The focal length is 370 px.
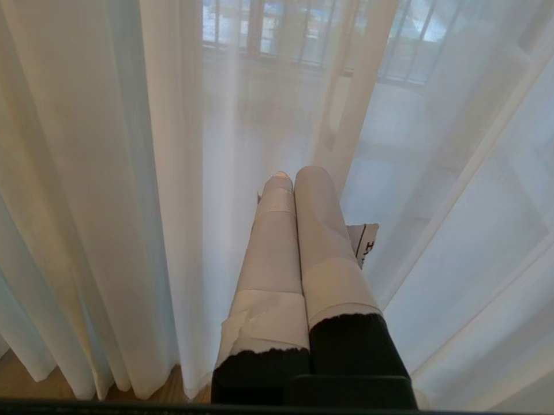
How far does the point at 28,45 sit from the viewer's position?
380mm

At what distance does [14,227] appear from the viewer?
21.99 inches

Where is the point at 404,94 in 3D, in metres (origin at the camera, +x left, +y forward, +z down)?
(-0.151, 0.444, -0.134)

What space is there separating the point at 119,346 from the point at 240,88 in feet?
2.209

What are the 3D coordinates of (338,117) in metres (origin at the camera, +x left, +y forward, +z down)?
(-0.075, 0.459, -0.110)

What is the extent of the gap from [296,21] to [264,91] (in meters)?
0.091

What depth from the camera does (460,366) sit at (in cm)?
87.3

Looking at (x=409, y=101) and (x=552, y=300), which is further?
(x=552, y=300)

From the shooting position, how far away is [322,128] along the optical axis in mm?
475

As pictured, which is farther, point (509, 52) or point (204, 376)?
point (204, 376)

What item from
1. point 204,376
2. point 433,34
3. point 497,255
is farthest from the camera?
point 204,376

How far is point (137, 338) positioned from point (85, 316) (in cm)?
13.8

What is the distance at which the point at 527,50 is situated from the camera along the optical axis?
402 millimetres

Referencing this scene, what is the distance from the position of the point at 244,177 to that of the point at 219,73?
0.511ft

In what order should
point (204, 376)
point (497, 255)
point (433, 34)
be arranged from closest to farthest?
point (433, 34) < point (497, 255) < point (204, 376)

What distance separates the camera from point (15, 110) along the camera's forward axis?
43.7 centimetres

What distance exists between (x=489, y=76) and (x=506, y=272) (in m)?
0.361

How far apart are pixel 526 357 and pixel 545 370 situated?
0.064 m

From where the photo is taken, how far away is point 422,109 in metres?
0.453

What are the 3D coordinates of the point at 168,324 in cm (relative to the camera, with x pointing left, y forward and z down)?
(25.3, 85.4, 27.4)

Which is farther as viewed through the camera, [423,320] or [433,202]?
[423,320]

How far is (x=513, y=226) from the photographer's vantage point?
1.859 ft

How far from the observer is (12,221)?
547mm
